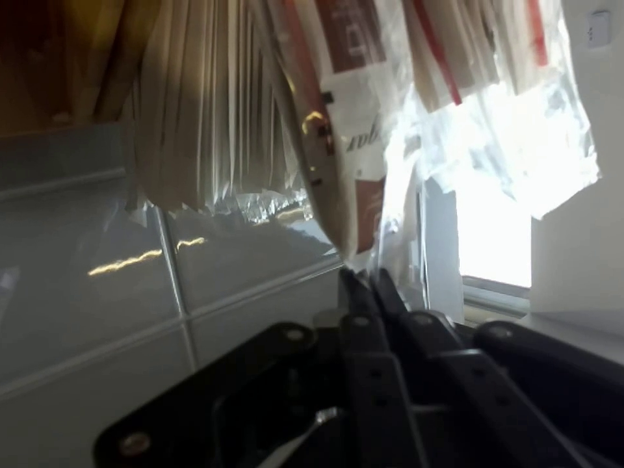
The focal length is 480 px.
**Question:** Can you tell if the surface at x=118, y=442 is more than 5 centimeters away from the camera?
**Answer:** yep

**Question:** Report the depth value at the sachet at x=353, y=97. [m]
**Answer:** 0.128 meters

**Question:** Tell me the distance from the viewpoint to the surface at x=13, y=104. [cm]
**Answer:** 20.4 centimeters

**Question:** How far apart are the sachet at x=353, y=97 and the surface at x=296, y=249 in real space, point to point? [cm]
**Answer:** 23.3 centimeters

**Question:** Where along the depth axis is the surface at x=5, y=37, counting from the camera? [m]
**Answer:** 0.193 meters

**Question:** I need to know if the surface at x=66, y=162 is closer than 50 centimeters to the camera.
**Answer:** yep

